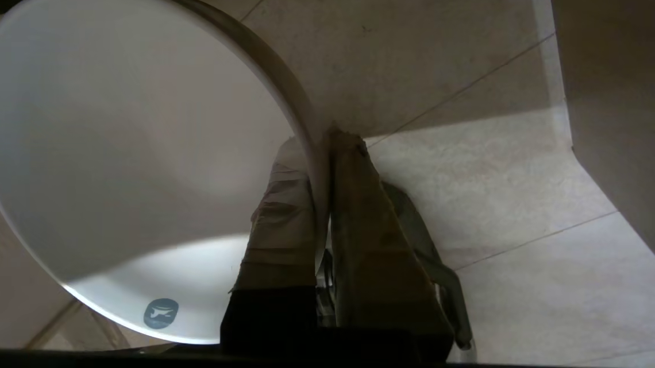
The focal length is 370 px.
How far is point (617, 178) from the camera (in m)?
0.43
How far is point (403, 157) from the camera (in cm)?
71.2
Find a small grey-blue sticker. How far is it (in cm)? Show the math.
Position in the image: (161, 312)
Edge pixels: (146, 308), (174, 318)
Size in pixels = √((174 − 146)² + (318 − 308)²) = 30 px
True size ≈ 1.3 cm
Depth = focal length × true size ÷ size in pixels = 370 × 1.3 ÷ 30 = 16.0 cm
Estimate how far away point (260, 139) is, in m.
0.15
